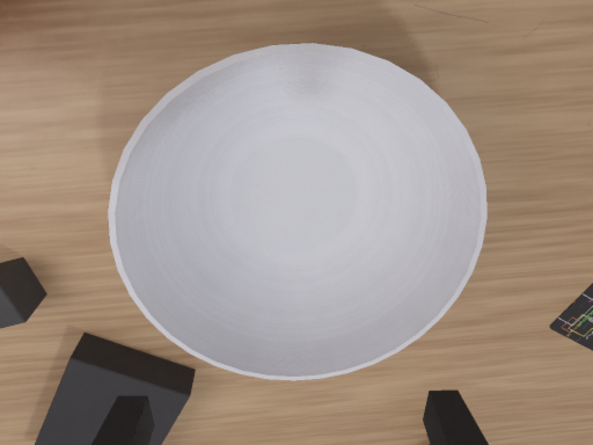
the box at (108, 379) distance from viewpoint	294 millimetres
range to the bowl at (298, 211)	270 millimetres
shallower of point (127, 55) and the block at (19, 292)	Point (127, 55)
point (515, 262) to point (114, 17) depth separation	81 millimetres
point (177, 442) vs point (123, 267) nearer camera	Point (123, 267)
